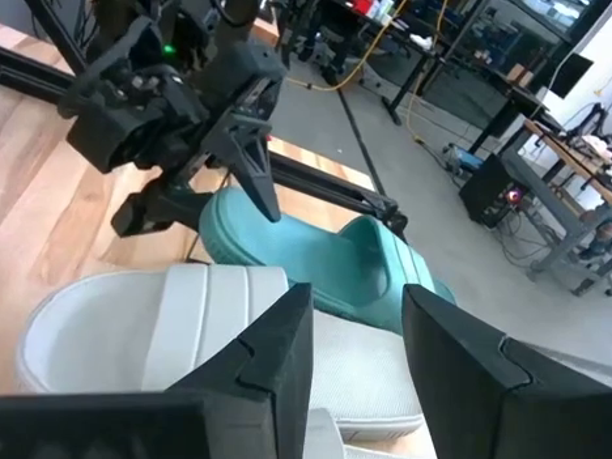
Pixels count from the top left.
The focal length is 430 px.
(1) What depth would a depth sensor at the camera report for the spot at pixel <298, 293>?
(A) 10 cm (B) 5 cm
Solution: (A)
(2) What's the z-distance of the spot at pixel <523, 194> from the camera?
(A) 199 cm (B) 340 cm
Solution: (B)
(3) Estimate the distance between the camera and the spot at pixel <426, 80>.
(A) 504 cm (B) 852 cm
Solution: (A)
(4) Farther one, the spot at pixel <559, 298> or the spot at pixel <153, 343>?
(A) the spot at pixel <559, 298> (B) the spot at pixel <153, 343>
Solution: (A)
